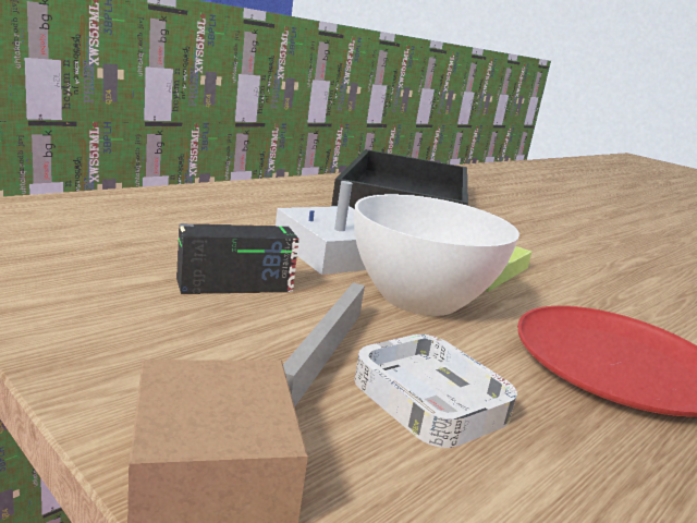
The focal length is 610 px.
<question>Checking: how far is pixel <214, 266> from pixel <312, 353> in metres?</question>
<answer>around 0.13 m</answer>
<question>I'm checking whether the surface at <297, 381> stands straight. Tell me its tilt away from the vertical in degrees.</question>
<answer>around 1°</answer>
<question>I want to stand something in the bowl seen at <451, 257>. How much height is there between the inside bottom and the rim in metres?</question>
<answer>around 0.06 m</answer>
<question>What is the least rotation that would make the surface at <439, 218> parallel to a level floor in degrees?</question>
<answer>around 79°</answer>
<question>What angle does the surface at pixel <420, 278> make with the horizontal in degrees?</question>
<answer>around 68°</answer>
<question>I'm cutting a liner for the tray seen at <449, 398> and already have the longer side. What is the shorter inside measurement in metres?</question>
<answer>around 0.05 m</answer>
